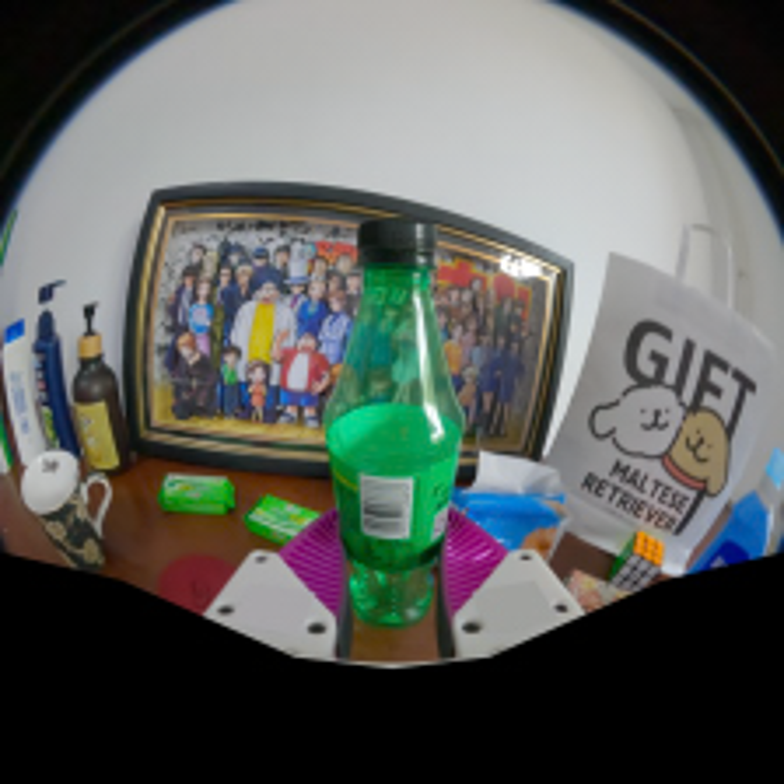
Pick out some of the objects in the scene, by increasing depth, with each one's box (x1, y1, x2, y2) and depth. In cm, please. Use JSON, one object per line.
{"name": "red round coaster", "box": [158, 556, 234, 616], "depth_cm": 18.1}
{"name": "green small packet", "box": [158, 472, 234, 514], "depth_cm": 25.4}
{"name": "green small packet", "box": [245, 494, 318, 546], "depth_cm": 26.4}
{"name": "blue tissue pack", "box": [452, 490, 564, 550], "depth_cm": 26.4}
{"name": "framed picture", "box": [126, 182, 570, 480], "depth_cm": 30.5}

